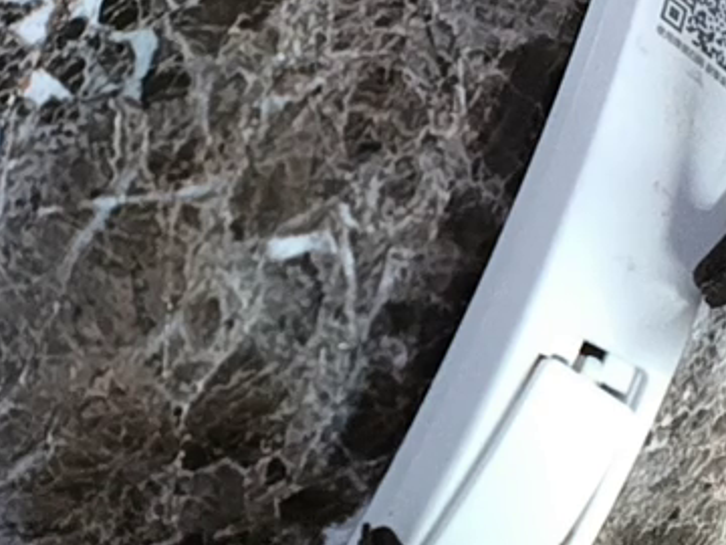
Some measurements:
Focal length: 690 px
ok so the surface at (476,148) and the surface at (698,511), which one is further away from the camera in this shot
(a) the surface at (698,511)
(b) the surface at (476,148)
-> a
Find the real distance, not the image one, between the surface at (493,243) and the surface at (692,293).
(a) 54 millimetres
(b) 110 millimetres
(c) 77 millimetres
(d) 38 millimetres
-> d
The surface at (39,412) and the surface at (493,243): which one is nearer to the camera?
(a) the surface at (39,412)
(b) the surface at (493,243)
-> a
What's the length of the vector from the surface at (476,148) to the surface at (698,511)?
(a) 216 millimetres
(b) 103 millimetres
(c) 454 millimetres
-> b
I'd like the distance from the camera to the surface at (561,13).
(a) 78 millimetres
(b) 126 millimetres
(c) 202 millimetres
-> b
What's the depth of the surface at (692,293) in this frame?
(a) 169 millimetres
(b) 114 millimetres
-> b
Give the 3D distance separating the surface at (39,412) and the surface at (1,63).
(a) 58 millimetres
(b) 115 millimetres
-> a
